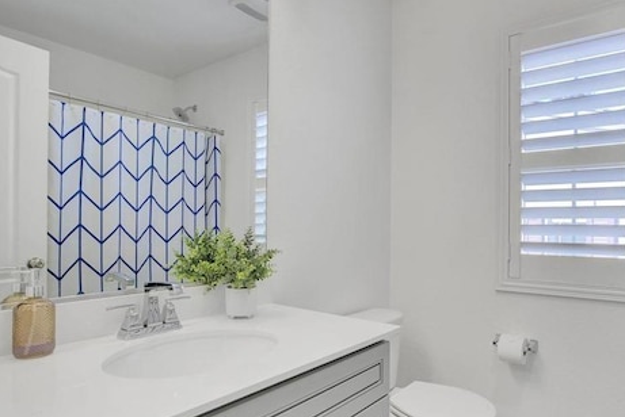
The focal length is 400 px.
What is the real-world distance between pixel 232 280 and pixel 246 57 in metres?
0.90

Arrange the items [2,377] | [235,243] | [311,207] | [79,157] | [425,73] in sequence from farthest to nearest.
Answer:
[425,73]
[311,207]
[235,243]
[79,157]
[2,377]

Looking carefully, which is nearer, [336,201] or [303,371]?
[303,371]

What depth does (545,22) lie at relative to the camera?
6.13 feet

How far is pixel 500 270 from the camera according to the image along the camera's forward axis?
1928 mm

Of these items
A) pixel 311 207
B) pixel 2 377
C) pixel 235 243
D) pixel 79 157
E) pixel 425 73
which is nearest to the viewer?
pixel 2 377

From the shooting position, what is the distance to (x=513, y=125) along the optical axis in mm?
1926

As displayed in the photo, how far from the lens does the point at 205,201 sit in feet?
5.13

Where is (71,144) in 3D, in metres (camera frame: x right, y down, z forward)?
(-0.67, -0.18, 1.23)

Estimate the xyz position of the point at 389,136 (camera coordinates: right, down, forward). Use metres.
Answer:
(0.48, -0.44, 2.44)

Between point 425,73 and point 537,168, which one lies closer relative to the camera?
point 537,168

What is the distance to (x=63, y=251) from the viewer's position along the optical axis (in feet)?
3.94

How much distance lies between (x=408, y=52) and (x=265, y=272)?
65.5 inches

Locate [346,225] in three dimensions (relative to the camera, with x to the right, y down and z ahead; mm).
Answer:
(186, 92, 2096)

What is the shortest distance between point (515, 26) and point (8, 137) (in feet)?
6.90

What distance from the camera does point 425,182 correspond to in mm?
2276

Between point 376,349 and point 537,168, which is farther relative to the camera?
point 537,168

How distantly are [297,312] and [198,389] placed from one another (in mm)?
748

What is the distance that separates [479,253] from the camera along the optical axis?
2029 mm

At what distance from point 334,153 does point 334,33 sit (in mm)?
606

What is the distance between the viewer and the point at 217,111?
5.22ft

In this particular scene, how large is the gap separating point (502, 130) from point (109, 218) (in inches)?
69.2

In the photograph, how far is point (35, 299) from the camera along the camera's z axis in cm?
107
